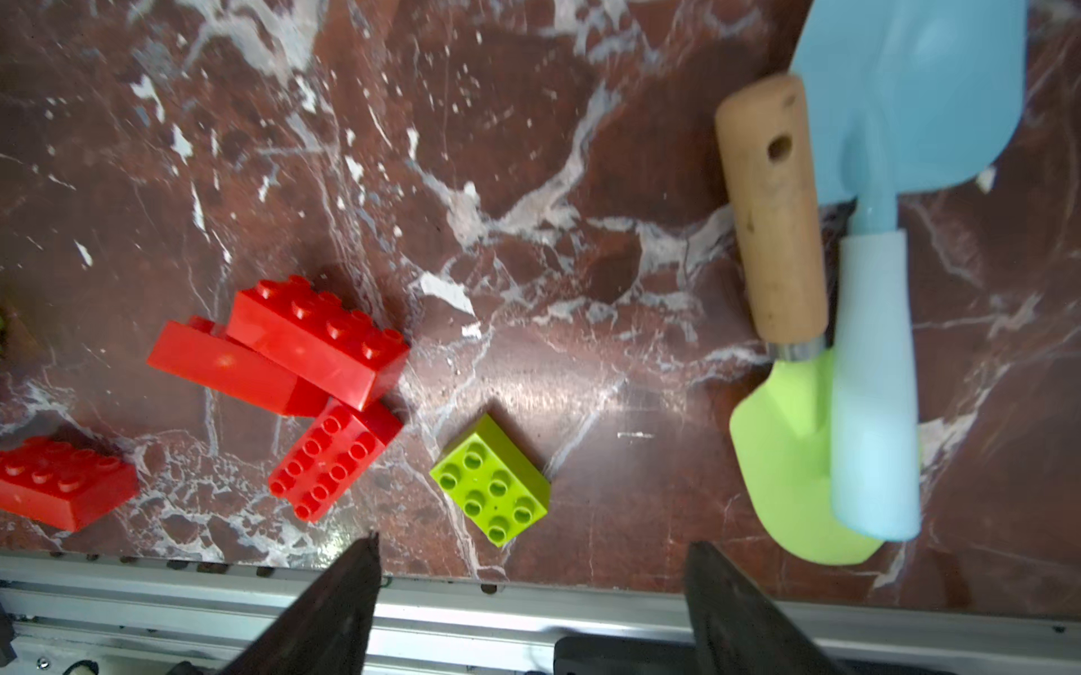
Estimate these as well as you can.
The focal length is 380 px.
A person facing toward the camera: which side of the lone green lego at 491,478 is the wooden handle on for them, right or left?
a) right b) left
b) left
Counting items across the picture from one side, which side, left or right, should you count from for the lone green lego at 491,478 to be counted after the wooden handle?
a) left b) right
b) right
